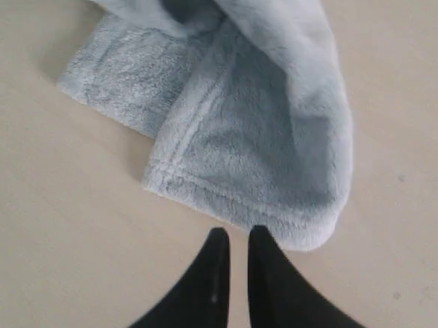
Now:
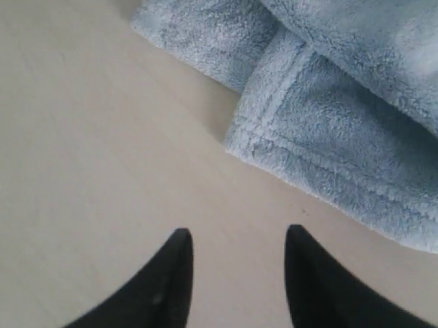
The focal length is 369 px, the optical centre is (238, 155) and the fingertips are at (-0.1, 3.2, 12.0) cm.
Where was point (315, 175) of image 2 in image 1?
[216, 202]
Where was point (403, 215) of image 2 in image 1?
[277, 225]
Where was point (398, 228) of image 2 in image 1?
[275, 235]
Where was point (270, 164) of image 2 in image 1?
[181, 196]
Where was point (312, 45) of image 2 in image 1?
[209, 101]
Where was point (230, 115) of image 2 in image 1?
[146, 158]
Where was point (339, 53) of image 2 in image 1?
[231, 106]
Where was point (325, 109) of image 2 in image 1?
[221, 150]
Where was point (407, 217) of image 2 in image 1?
[280, 226]
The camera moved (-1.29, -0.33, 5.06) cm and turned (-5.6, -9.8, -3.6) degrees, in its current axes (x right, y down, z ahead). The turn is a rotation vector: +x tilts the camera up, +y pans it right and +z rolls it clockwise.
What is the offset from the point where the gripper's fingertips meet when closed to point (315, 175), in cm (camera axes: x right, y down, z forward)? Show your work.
Match in image 1: (216, 202)
Lens distortion: small
Corrected for the turn = (216, 202) rotated by (5.6, 9.8, 3.6) degrees = (277, 166)
Disparity in x = 277 - 315 = -38 px
Pixels from centre = 277 - 238 = 39 px
Depth = (focal length * move right - pixels from centre * move ahead) / disparity = (369 * (-1.29) - 39 * 5.06) / (-38) = (-476.01 - 197.34) / (-38) = -673.35 / (-38) = 17.7 cm
Right of the camera = (x - centre x) * depth / focal length = (315 - 238) * 17.7 / 369 = 3.7 cm
Down from the camera = (y - centre y) * depth / focal length = (175 - 155) * 17.7 / 369 = 1.0 cm
Offset = (right, down, depth) - fingertips = (3.7, 1.0, 17.7) - (-0.1, 3.2, 12.0) = (3.8, -2.2, 5.7) cm
Would the fingertips close on that exact spot? no
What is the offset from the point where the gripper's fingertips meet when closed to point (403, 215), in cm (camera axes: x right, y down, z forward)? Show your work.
Match in image 1: (277, 225)
Lens distortion: small
Corrected for the turn = (277, 225) rotated by (5.6, 9.8, 3.6) degrees = (338, 194)
Disparity in x = 338 - 403 = -65 px
Pixels from centre = 338 - 238 = 100 px
Depth = (focal length * move right - pixels from centre * move ahead) / disparity = (369 * (-1.29) - 100 * 5.06) / (-65) = (-476.01 - 506) / (-65) = -982.01 / (-65) = 15.1 cm
Right of the camera = (x - centre x) * depth / focal length = (403 - 238) * 15.1 / 369 = 6.8 cm
Down from the camera = (y - centre y) * depth / focal length = (215 - 155) * 15.1 / 369 = 2.5 cm
Offset = (right, down, depth) - fingertips = (6.8, 2.5, 15.1) - (-0.1, 3.2, 12.0) = (6.9, -0.7, 3.1) cm
Would the fingertips close on that exact spot? no
